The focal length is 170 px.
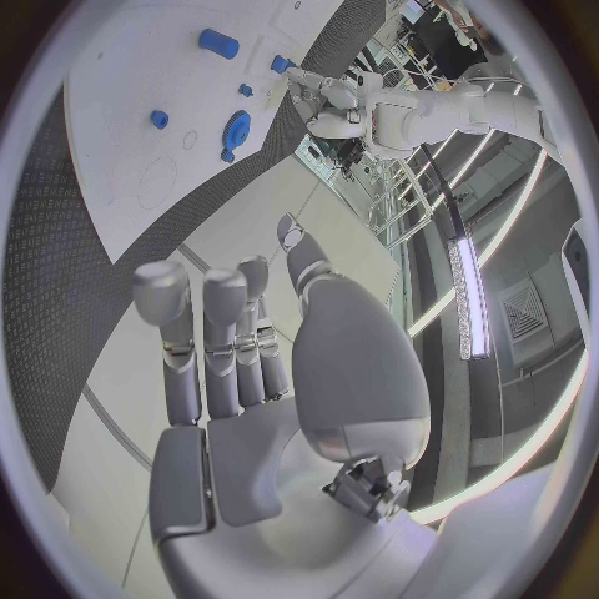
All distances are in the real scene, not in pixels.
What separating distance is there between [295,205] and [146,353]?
117.3 cm

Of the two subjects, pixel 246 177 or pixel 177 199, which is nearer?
pixel 177 199

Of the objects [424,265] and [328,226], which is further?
[424,265]

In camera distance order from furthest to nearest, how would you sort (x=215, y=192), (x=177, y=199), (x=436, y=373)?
(x=436, y=373) → (x=215, y=192) → (x=177, y=199)

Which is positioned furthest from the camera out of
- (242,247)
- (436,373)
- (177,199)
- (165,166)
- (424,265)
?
(424,265)

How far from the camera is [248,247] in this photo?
1.041 meters

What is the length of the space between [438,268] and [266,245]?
8.524 ft

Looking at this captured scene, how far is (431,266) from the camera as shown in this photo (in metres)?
2.169

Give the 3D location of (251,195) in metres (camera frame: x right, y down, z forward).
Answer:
(-0.286, -0.564, 1.041)

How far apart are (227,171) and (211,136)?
12.5 centimetres

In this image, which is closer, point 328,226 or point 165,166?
point 165,166

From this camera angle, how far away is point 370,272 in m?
1.207

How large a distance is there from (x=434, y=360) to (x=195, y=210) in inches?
102.94

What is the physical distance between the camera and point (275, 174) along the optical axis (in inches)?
41.99

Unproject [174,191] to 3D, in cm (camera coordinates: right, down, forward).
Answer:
(-15.9, -11.5, 17.4)

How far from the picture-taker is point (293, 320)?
3.451 feet

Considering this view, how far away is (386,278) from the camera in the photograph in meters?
1.225

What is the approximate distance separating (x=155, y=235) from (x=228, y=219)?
0.913 m

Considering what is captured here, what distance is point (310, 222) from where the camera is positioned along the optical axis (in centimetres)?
114.3

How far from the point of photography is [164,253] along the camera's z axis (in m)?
0.249

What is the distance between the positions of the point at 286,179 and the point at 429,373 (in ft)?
7.907

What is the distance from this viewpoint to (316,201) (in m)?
1.131

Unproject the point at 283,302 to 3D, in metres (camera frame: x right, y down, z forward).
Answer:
(-0.061, 0.018, 1.048)
